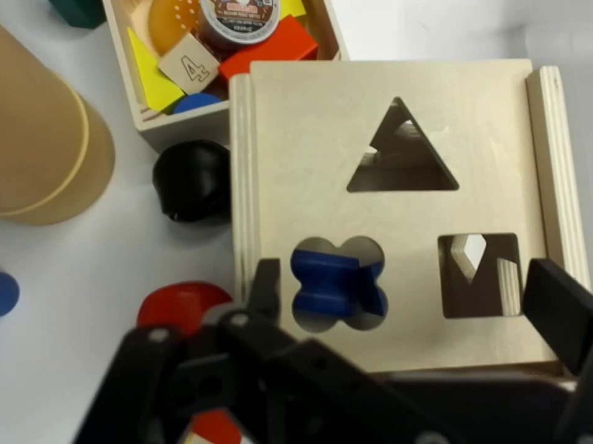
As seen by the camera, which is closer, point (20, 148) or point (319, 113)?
point (319, 113)

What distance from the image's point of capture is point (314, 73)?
18.8cm

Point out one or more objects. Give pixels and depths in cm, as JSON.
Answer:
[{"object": "shape sorter", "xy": [306, 155], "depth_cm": 18.2}, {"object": "flowery blue block", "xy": [325, 283], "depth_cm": 18.1}]

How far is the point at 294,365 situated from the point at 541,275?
0.317ft

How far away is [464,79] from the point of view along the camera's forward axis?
0.192 metres

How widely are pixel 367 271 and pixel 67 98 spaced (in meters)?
0.199

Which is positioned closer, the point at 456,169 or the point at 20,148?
the point at 456,169

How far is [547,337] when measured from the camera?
0.461 ft

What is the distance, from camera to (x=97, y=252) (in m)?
0.314

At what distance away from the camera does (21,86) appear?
8.32 inches

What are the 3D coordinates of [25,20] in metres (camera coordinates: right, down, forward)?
(-0.194, -0.145, 0.335)

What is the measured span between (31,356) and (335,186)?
0.246 metres

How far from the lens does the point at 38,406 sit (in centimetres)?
29.8

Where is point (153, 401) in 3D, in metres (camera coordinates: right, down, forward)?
(-0.027, 0.035, 0.088)

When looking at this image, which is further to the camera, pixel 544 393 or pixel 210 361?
pixel 210 361

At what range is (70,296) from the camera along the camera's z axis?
309 mm

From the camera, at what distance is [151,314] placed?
268 millimetres

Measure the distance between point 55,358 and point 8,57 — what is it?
0.631 ft
